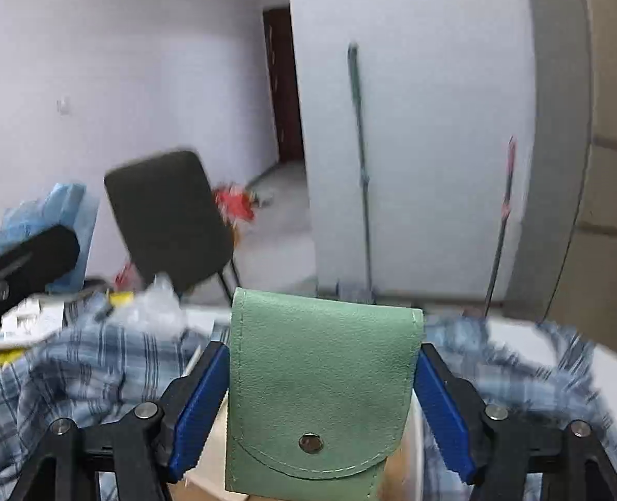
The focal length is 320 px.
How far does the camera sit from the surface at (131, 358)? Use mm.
Around 330 millimeters.
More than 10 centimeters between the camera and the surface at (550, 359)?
Yes.
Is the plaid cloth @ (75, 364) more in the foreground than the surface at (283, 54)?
Yes.
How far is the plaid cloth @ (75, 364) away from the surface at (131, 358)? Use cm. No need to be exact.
Looks like 8 centimeters.
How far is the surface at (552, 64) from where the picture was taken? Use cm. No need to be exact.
Somewhere near 68 centimeters.
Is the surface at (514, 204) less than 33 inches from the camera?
No.
